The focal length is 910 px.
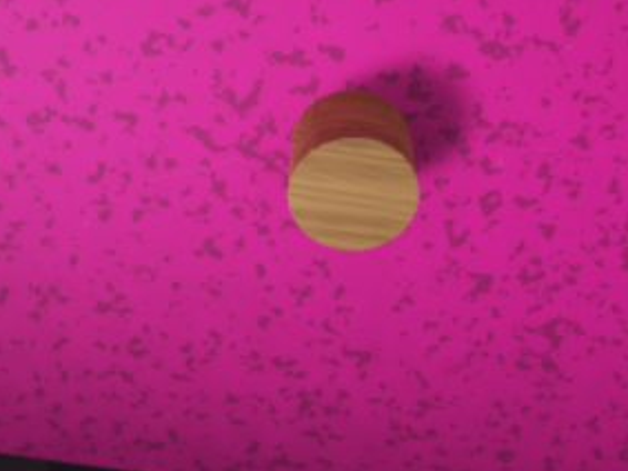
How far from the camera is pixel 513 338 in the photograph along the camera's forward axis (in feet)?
1.49

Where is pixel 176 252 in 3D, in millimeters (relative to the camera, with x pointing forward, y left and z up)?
(427, 65, -8)

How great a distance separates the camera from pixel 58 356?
46.3 cm

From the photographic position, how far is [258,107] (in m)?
0.39

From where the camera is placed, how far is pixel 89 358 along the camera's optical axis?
464 mm

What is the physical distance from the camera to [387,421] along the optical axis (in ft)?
1.59

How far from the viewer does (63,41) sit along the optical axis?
1.213 ft

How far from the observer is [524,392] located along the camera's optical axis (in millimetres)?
473

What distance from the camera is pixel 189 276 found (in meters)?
0.43

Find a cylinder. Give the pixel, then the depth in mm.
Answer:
(351,172), 352 mm
